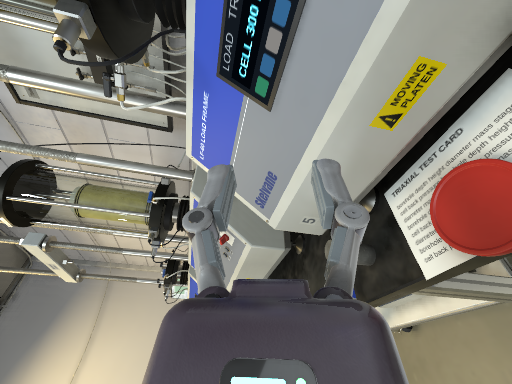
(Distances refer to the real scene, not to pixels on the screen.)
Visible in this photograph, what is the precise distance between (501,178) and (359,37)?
0.200 metres

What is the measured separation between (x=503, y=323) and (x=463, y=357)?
0.726 feet

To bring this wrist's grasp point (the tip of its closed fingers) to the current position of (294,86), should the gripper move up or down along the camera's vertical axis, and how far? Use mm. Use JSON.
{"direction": "up", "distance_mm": 111}

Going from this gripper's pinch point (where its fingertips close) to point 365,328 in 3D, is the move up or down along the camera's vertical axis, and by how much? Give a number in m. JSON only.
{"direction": "down", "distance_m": 0.034}

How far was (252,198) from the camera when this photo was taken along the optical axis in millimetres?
408

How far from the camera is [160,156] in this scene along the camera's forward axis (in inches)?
54.38

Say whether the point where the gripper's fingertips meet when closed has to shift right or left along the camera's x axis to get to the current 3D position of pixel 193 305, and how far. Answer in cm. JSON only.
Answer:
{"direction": "left", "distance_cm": 2.5}

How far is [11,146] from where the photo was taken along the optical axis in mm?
653

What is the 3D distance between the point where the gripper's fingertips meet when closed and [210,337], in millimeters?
79

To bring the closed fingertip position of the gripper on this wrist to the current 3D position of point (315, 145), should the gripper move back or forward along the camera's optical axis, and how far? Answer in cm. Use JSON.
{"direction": "forward", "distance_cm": 15.4}

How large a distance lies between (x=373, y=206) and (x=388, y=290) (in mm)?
137

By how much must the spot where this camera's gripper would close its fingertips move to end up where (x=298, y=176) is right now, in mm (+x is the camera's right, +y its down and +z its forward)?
(49, -17, 195)

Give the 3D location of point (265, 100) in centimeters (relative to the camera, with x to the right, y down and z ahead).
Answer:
(1.2, -11.2, 28.2)

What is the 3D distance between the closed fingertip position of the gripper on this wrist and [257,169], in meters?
0.243

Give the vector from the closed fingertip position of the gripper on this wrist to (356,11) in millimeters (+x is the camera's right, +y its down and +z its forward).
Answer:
(73, -142, 67)

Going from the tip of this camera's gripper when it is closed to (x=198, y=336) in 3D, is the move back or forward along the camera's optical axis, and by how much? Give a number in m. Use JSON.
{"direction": "back", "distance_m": 0.067}

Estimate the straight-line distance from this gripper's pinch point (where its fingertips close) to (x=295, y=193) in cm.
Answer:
22.1

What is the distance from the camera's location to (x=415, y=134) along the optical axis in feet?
0.836

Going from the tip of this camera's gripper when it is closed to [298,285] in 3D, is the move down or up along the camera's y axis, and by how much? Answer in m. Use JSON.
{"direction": "down", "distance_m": 0.030}

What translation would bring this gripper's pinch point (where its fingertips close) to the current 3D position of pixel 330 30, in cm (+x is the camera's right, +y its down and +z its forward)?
(5.7, -13.9, 8.5)
